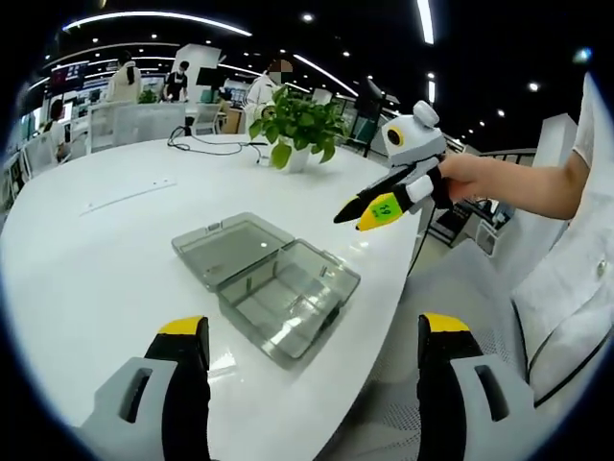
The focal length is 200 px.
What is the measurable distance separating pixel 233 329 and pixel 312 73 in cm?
592.8

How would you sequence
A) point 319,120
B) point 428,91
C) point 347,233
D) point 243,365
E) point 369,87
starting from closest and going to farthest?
1. point 243,365
2. point 347,233
3. point 319,120
4. point 369,87
5. point 428,91

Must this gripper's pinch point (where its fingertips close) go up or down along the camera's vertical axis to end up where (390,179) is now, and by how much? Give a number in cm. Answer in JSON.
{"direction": "up", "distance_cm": 12.9}

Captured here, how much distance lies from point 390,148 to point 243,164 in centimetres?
56.1

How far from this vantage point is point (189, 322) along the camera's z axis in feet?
0.27

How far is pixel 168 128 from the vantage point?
82.2cm

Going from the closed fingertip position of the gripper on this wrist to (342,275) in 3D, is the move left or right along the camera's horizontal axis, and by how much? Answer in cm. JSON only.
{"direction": "right", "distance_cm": 4.0}

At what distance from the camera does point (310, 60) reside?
3669 millimetres

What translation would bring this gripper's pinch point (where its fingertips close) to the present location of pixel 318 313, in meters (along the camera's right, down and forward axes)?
(0.005, 0.056, 0.142)

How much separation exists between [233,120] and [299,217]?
458.0 cm

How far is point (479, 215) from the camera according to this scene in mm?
2061

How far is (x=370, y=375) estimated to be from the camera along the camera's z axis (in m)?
0.21

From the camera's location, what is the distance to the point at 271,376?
0.553 feet

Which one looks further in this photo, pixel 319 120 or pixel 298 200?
pixel 319 120

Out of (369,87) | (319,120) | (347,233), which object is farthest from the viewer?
(369,87)

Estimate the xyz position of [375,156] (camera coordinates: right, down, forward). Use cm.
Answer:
(176.0, -201.3, 513.2)

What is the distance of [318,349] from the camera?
0.21m

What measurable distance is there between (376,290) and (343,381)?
0.18 meters

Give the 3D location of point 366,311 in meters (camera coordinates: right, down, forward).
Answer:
(0.083, 0.126, 0.284)

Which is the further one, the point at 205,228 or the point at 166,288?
the point at 205,228

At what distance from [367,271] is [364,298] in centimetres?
7.3

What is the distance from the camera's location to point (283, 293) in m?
0.27

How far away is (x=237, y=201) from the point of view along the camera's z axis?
44.8 cm

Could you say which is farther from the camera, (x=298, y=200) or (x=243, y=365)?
(x=298, y=200)

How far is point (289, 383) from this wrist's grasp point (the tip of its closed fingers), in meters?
0.12

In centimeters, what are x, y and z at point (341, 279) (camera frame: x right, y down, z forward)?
(4.3, 7.4, 28.8)

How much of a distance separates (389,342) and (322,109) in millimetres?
678
